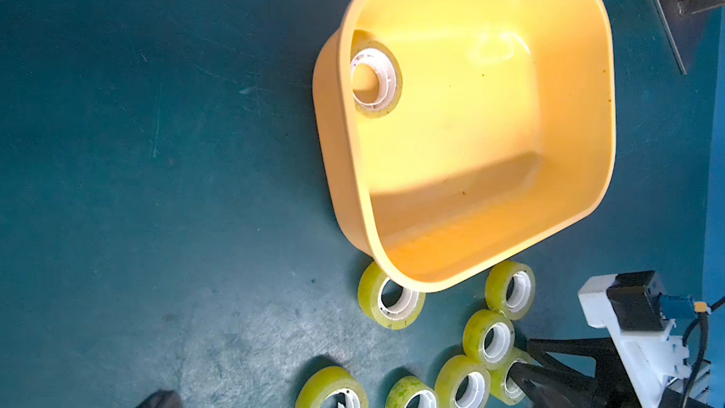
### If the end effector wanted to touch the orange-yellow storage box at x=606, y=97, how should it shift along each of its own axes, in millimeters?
right by 197, up by 22, forward by 216

